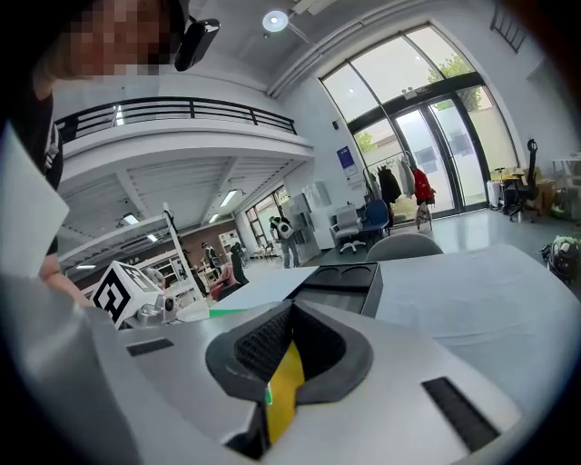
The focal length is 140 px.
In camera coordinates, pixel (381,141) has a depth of 2.40 m.
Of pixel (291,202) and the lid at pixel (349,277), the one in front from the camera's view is the lid at pixel (349,277).
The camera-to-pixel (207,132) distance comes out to 1.59 m.
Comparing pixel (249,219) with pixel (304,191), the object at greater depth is pixel (249,219).
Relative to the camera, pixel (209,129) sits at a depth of 1.56 m.
